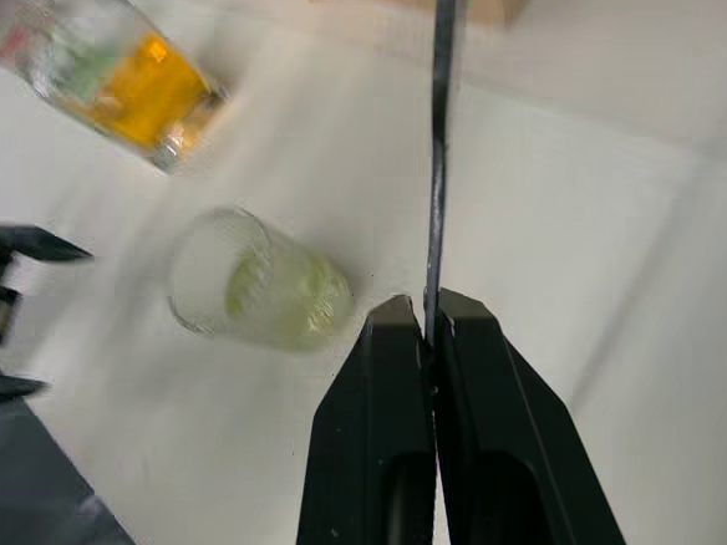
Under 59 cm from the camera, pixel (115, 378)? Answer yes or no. Yes
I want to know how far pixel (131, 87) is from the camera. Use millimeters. Its depth is about 369 mm.
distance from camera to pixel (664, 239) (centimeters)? It's 24.8 cm away.
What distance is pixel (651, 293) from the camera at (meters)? About 0.243 m from the camera.
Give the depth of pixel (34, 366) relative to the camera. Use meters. It's about 0.405 m away.
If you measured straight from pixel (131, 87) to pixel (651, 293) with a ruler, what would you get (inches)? Just about 14.8 in.
